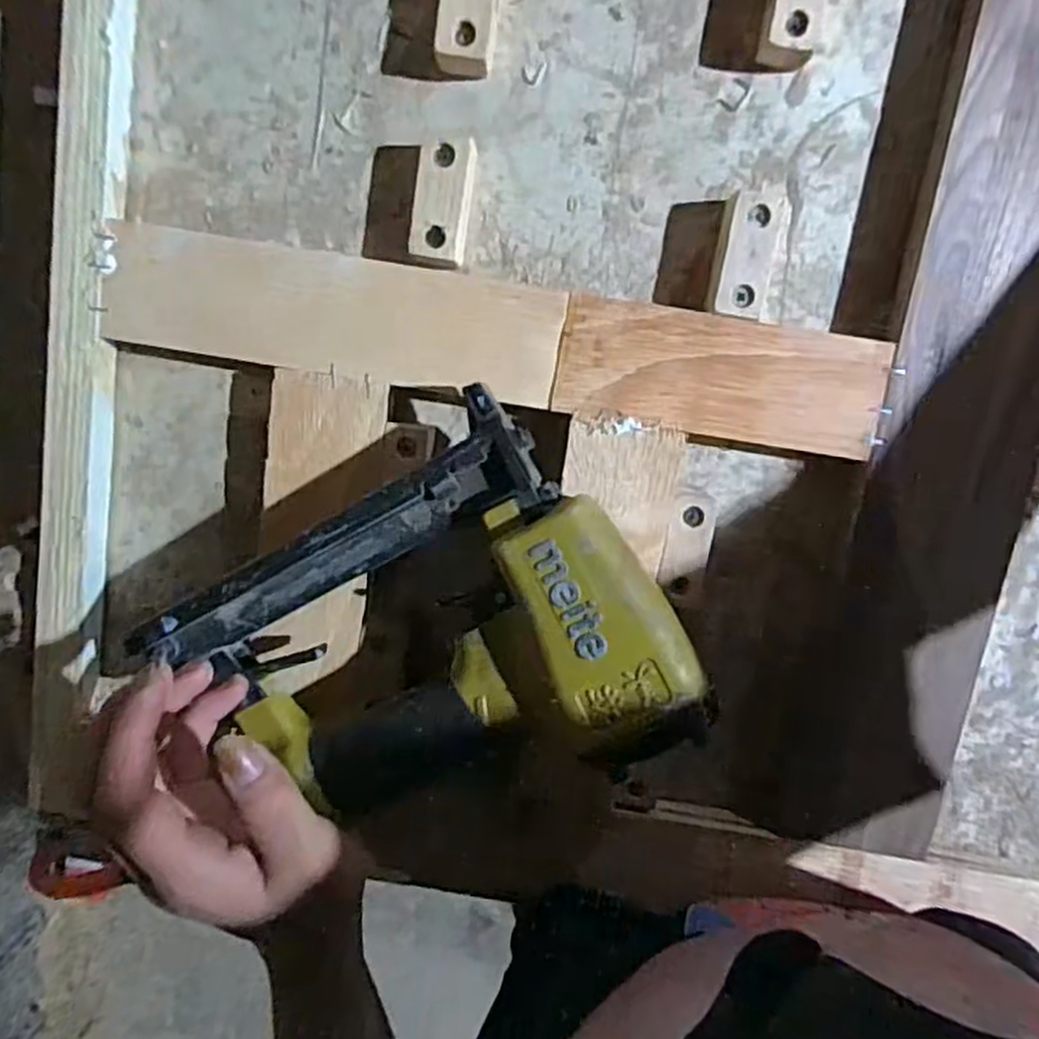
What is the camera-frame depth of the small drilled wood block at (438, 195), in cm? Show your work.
Opposite edges: (455, 139), (438, 266)
True span parallel to the image plane: about 5.6 cm
Span in pixels = sqrt((455 - 438)^2 + (266 - 139)^2) = 128 px
Focal length: about 760 px
Depth = focal length * true span / span in pixels = 760 * 5.6 / 128 = 33.2 cm
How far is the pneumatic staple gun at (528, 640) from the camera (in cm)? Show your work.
Opposite edges: (291, 777), (622, 535)
True span parallel to the image plane: about 17.4 cm
Span in pixels = sqrt((622 - 291)^2 + (777 - 535)^2) = 410 px
Depth = focal length * true span / span in pixels = 760 * 17.4 / 410 = 32.3 cm
